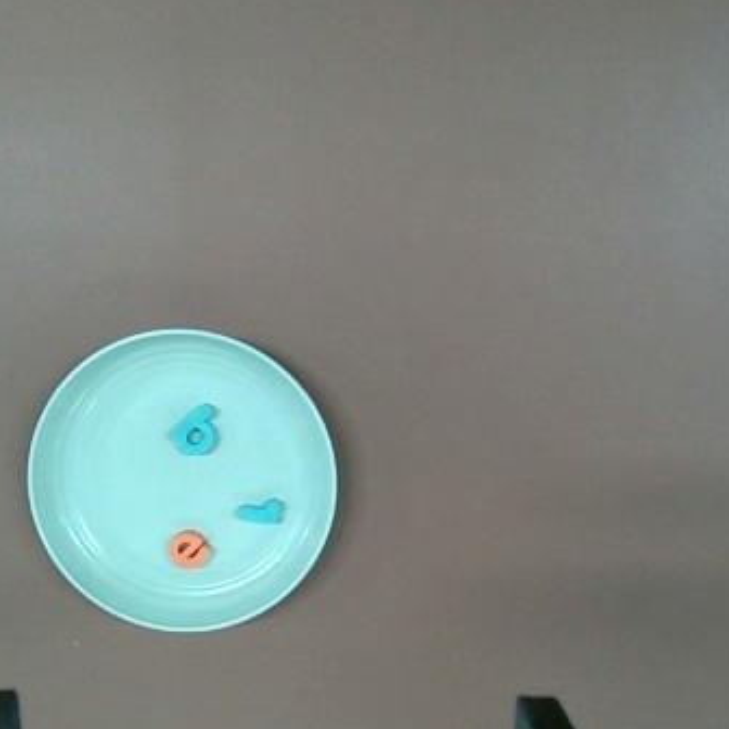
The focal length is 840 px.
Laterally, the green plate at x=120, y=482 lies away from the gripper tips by 13 cm left.
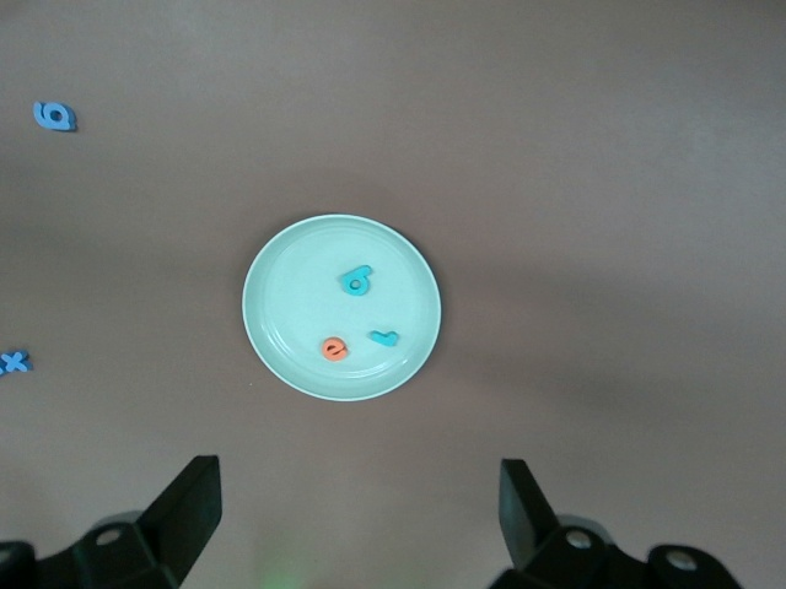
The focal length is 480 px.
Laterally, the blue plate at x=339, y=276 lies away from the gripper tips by 4 cm left.
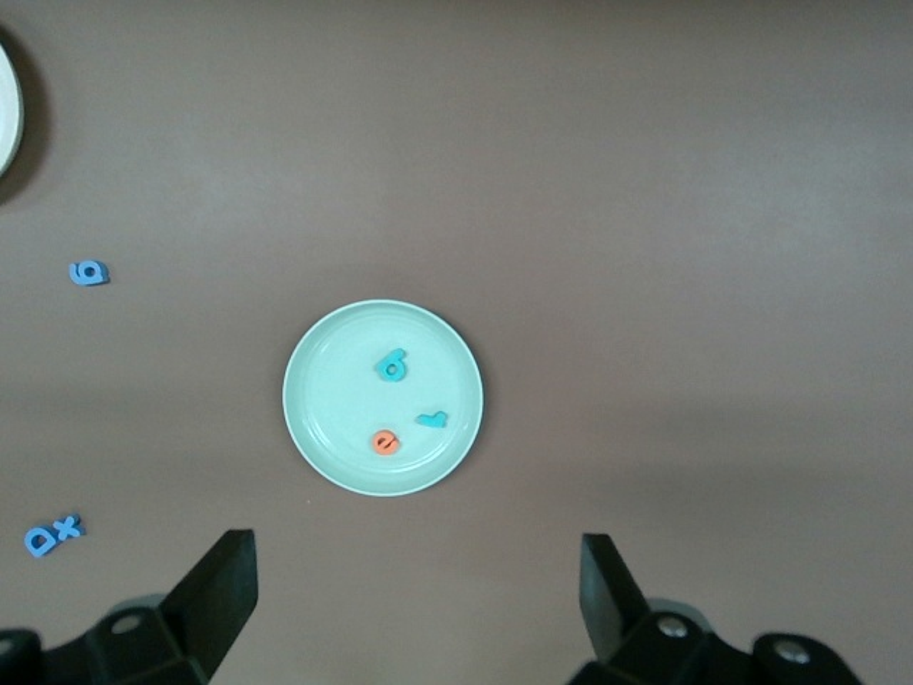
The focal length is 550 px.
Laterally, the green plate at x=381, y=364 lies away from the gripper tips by 6 cm left.
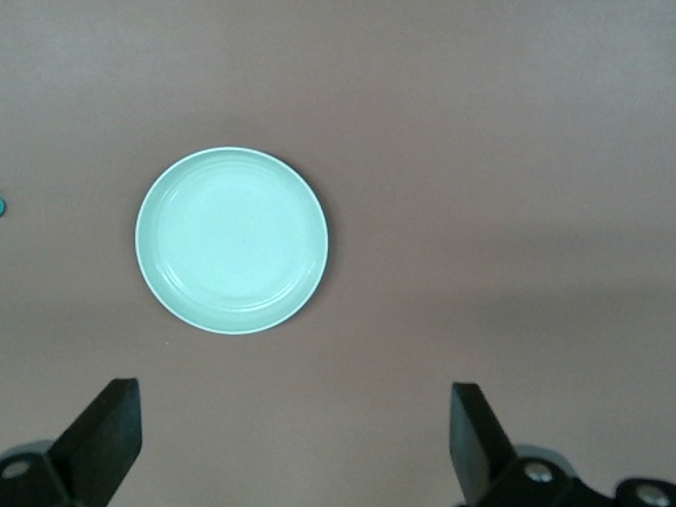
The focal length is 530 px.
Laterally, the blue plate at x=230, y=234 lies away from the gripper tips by 10 cm left.
